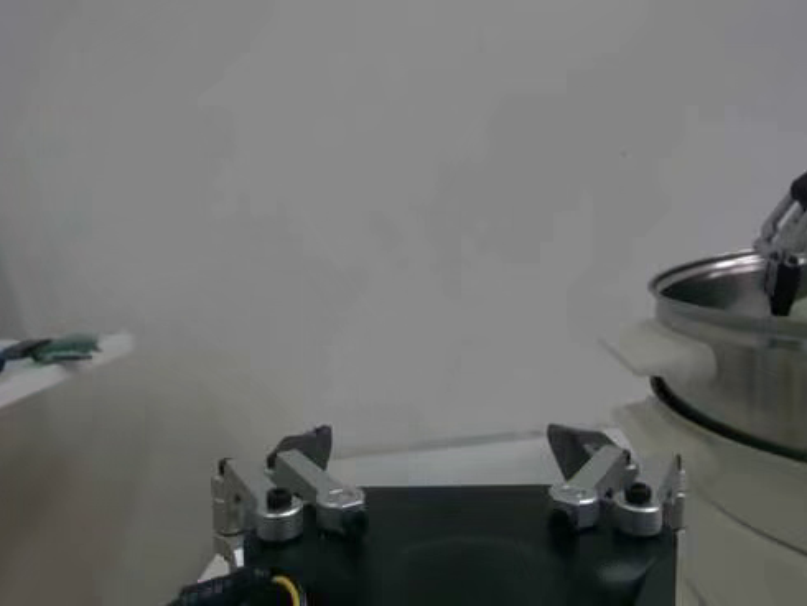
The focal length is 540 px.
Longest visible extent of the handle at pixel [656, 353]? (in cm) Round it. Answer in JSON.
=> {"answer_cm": 6}
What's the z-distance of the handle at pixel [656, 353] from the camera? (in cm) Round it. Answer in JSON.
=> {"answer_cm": 31}
